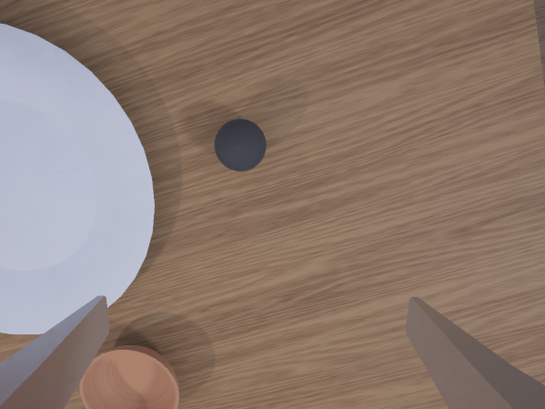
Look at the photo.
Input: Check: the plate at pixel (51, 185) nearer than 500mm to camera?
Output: Yep
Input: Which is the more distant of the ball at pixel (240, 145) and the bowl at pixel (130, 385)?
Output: The bowl
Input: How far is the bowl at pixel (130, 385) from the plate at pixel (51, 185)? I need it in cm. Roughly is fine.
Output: 21cm
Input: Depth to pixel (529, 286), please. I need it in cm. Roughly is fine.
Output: 33cm
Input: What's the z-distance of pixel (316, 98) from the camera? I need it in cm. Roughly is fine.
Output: 29cm
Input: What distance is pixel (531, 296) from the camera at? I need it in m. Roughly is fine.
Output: 0.33m
